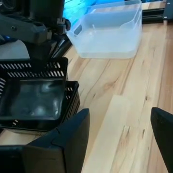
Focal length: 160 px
Q1. fingertips to the black basket at (15,92), forward component along the tool axis only?
A1. 21.0 centimeters

Q2. Side of the black basket at (15,92) with respect to the end effector: left or right?
A2. left

